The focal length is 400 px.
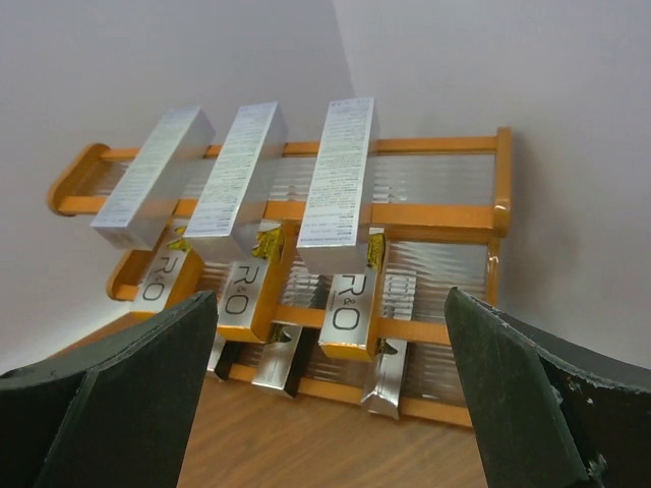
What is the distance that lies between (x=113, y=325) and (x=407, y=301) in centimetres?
57.6

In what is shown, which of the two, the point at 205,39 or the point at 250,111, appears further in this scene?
the point at 205,39

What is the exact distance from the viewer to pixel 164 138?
1.361 ft

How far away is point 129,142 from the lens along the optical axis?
573 millimetres

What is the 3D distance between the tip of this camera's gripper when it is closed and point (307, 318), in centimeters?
30.2

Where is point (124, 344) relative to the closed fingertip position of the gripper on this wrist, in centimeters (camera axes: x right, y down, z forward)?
(-4.7, 0.4, -5.7)

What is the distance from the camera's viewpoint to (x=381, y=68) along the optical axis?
20.83 inches

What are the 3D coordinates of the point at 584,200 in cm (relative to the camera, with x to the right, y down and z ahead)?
(19.9, -3.9, 31.4)

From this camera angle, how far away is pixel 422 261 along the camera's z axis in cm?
46.4

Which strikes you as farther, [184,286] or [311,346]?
[311,346]

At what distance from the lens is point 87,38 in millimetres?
472

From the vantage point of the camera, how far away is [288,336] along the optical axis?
54.6 centimetres

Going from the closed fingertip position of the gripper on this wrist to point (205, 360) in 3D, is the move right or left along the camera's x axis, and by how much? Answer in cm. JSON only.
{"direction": "left", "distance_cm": 4.3}

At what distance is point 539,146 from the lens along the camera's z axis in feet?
1.081

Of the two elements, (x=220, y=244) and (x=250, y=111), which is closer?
(x=220, y=244)

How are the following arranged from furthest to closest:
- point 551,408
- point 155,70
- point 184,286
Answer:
1. point 155,70
2. point 184,286
3. point 551,408

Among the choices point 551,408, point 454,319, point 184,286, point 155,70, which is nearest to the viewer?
point 551,408

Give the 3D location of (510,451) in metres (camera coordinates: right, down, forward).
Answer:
(0.043, 0.049, 0.096)

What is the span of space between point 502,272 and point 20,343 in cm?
82.4

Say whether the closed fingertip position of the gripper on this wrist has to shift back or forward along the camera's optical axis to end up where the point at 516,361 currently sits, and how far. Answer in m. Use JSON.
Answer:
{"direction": "back", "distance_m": 0.057}

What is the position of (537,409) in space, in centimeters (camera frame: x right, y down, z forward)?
(4.2, 3.3, 8.2)

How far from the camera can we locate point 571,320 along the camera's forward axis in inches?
16.58

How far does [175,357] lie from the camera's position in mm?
112

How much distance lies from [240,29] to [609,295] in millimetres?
537

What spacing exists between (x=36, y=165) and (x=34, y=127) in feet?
0.181

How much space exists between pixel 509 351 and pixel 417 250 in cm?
38.2

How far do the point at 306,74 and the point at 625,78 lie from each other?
1.563 feet
